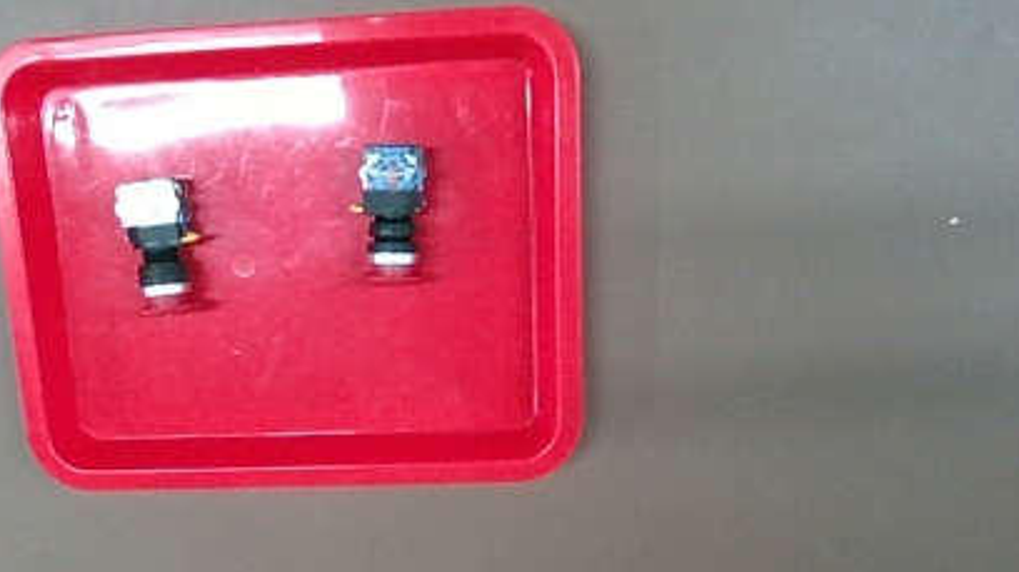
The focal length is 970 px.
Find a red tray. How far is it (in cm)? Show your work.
Position in the image: (305, 370)
Endpoints: (3, 266), (577, 240)
Apparent size = sqrt((577 - 3)^2 + (266 - 240)^2) = 575 px
Physical size ≈ 33.2 cm
Distance from the camera = focal length * physical size / apparent size = 970 * 33.2 / 575 = 56.0 cm
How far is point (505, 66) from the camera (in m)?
0.54
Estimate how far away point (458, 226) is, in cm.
56.9
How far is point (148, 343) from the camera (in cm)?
60.1
